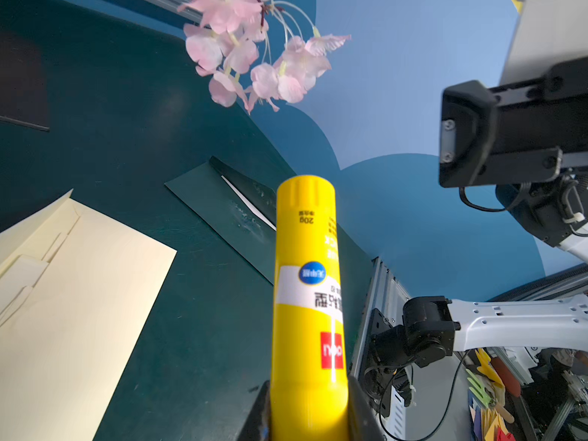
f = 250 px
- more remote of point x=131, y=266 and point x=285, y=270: point x=131, y=266
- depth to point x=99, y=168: 30.4 centimeters
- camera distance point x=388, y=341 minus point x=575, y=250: 14.1 centimeters
